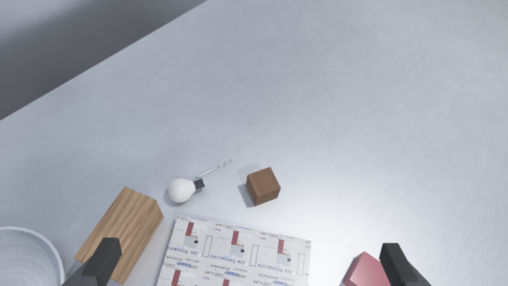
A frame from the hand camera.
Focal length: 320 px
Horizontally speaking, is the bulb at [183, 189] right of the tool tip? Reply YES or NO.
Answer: NO
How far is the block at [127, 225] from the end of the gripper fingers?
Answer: Around 25.5 centimeters to the block at [127, 225].
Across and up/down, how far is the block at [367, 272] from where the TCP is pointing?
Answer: About 13.0 centimeters to the right and 20.4 centimeters down.
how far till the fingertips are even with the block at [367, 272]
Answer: About 16.9 centimeters, forward only.
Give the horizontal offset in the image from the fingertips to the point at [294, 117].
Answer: That's 6.4 centimeters to the right.
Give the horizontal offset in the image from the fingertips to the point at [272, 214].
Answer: Looks like 2.4 centimeters to the right.
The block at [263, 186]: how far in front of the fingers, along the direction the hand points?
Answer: 24.3 centimeters from the fingertips.
